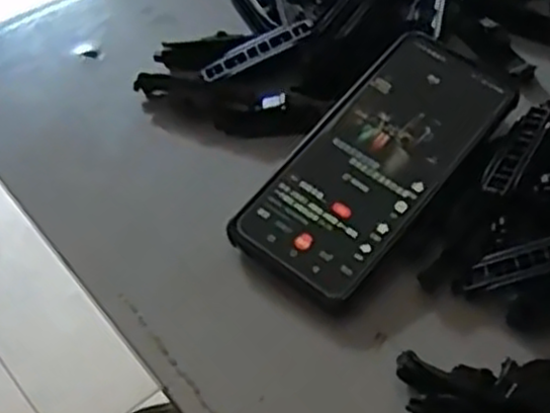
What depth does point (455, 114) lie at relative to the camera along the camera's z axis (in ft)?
1.410

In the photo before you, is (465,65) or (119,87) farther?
(119,87)

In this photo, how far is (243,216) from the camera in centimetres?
41.7

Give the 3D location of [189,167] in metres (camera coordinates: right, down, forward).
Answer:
(-0.049, -0.022, 0.466)

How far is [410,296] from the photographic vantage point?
39.2cm

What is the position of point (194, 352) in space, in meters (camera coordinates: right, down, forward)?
(-0.039, 0.072, 0.388)

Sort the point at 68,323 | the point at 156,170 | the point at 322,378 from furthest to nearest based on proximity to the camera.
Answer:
the point at 68,323 > the point at 156,170 > the point at 322,378

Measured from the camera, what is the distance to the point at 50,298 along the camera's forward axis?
110.1 cm

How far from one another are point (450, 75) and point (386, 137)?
57 millimetres

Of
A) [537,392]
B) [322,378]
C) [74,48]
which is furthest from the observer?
[74,48]

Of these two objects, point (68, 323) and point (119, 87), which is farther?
point (68, 323)

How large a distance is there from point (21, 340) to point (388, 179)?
0.812m

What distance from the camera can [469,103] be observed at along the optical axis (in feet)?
1.418

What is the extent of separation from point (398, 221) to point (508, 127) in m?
0.086

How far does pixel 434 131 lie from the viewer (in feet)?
1.399

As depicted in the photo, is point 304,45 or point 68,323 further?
point 68,323

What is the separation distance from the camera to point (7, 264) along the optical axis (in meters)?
1.129

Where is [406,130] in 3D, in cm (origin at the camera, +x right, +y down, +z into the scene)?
(7.3, -4.3, 42.8)

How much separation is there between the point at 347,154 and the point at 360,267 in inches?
2.65

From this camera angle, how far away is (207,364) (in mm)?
383

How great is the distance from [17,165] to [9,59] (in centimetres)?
9.3

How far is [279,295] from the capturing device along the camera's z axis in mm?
396

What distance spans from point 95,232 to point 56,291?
2.286 ft
